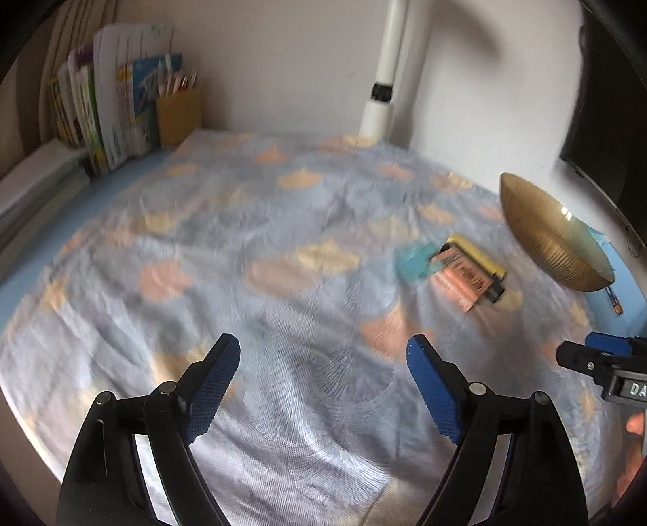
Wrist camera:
(1) What depth does the camera see pixel [368, 404] at in centimetres? Reply in plain English.
Solution: Approximately 12.7cm.
(2) What's the range from the camera to pixel [375, 266] in centimetres? Reply in plain English.
Solution: It's about 21.0cm away.
(3) How far away does pixel [482, 159] sit from the point where this was shot in centimetres? Reply in plain English.
Solution: Somewhere near 36.9cm.
(4) What's the distance between pixel [351, 165] and pixel [328, 336] in centimetres? Reply in plain English.
Solution: roughly 24.9cm
